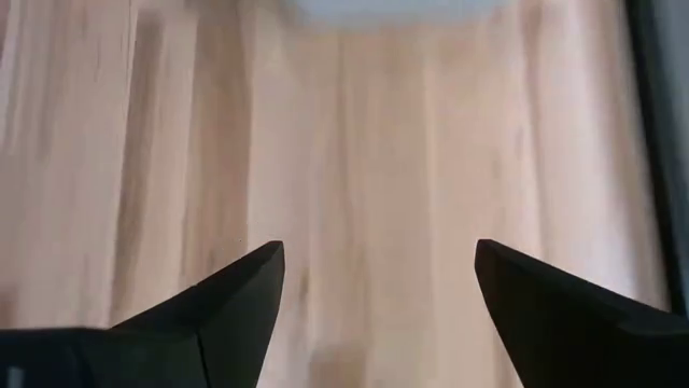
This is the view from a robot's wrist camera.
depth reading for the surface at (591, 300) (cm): 6.6
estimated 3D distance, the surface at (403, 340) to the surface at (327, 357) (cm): 5.3
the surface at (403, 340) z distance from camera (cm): 24.3
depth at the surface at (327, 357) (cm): 23.6
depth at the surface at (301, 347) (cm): 23.5
